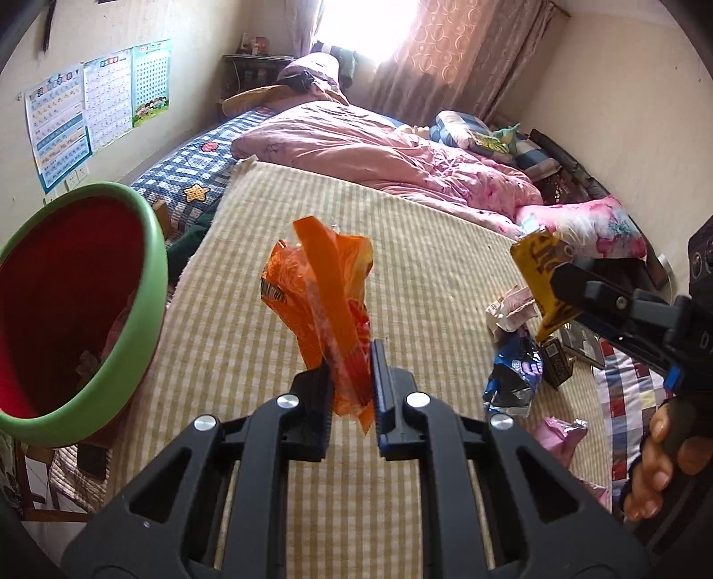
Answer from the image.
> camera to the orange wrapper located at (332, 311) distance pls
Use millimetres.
95mm
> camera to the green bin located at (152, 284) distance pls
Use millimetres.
148mm
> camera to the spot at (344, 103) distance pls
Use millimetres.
1480mm
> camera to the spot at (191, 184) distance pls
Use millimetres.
770mm
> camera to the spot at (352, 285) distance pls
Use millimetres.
112mm
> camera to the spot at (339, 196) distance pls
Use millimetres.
348mm
